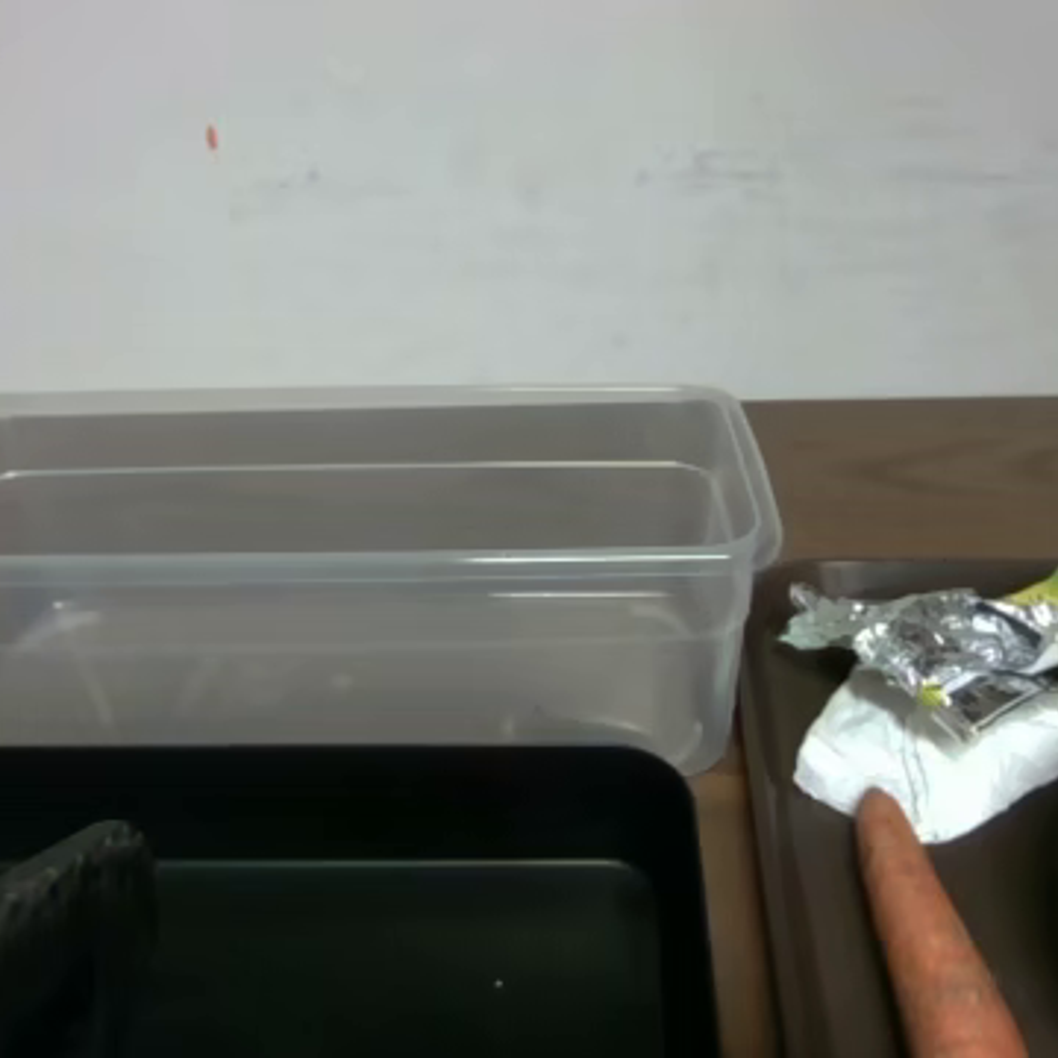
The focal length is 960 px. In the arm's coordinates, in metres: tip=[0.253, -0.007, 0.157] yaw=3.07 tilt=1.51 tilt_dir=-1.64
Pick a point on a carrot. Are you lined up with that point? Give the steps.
Carrot: at (953, 1012)
Going straight down, the gripper lands: below the image
Error right in the image: about 0.086 m
Error up in the image: about 0.076 m
Image right, in the arm's axes = (cos(yaw), sin(yaw)) = (cos(3.07), sin(3.07)) = (-0.997, 0.072)
Image up, in the arm's axes = (-sin(yaw), cos(yaw)) = (-0.072, -0.997)
Move = error right * image right + error up * image up = 0.086 * (-0.997, 0.072) + 0.076 * (-0.072, -0.997) = (-0.091, -0.070) m
New position = tip + move = (0.253, -0.007) + (-0.091, -0.070) = (0.162, -0.077) m
Distance to move = sqrt((-0.091)^2 + (-0.070)^2) = 0.115 m
Lined up (within 0.02 m)? 0.115 >= 0.02, so no
